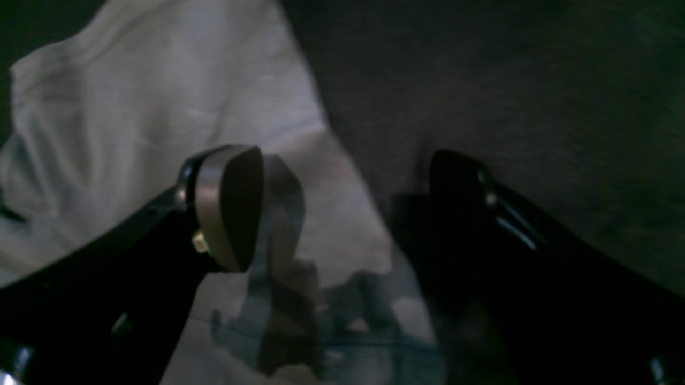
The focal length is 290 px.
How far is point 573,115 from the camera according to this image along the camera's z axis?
114mm

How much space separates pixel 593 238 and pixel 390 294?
0.08m

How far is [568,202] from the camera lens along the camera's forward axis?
0.11m

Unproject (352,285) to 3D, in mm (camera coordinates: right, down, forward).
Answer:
(4, 38, 121)

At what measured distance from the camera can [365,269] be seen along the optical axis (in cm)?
12.1

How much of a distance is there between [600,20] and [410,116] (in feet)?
0.27

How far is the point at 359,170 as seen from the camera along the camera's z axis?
12.5cm

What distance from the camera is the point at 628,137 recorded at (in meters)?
0.11

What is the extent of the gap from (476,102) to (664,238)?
8.5 centimetres

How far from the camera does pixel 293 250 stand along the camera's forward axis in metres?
0.13

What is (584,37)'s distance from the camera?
113 mm

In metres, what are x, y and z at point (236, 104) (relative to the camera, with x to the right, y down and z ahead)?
(-0.049, -0.040, 0.134)

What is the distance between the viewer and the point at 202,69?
133mm

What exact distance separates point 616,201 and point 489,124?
0.05m

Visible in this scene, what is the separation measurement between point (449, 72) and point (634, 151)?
75 millimetres

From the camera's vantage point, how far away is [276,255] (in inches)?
5.03

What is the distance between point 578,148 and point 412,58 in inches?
2.91

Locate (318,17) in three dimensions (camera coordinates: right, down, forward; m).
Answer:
(-0.011, -0.077, 0.129)
